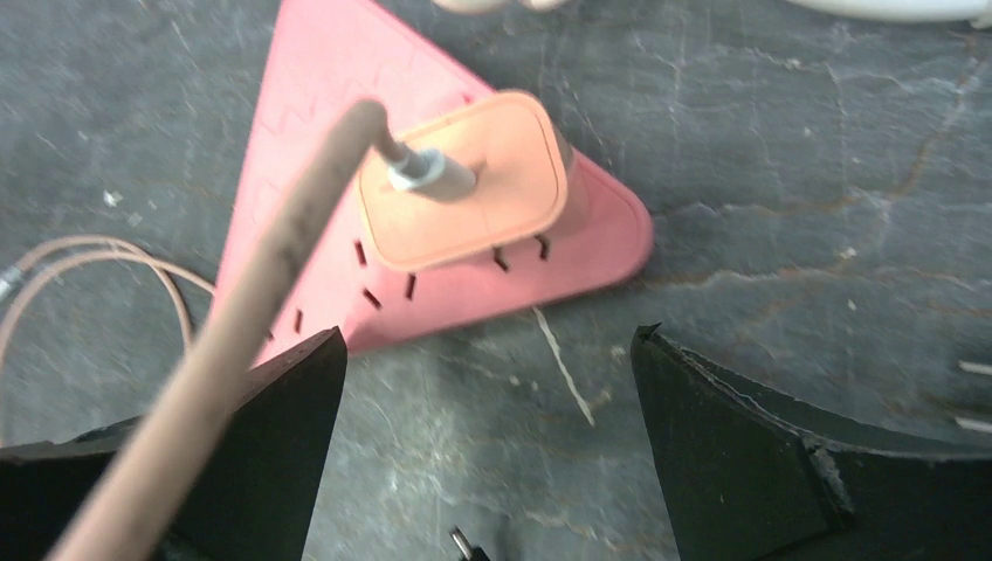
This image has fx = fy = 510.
If the camera were centred on the pink triangular socket at (307,115) and should pan to centre the peach plug at (469,186), which pan direction would be an error, right or left?
Left

Rotate this picture by 180°. Which side is the pink triangular socket at (307,115) on relative to the peach plug at (469,186), left or right?
Right

